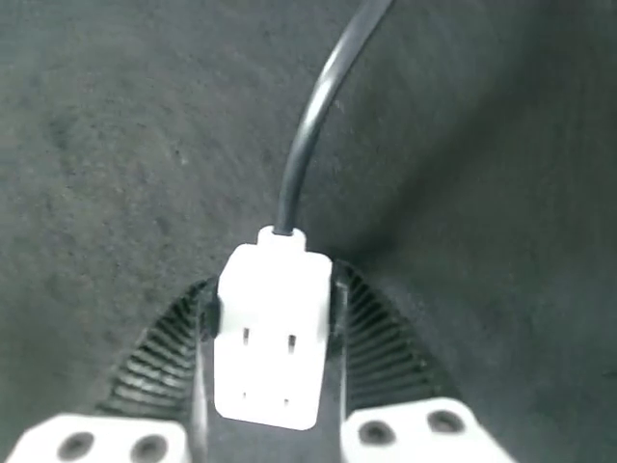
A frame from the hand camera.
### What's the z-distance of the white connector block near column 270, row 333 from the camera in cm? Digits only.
12.0

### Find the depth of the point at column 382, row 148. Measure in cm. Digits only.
13.3

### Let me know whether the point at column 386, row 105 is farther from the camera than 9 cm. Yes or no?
yes

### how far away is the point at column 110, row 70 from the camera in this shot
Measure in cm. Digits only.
15.7

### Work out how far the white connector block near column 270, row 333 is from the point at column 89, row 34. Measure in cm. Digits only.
12.6

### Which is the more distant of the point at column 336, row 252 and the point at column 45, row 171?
point at column 45, row 171

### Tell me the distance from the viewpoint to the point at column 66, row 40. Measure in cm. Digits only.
16.1

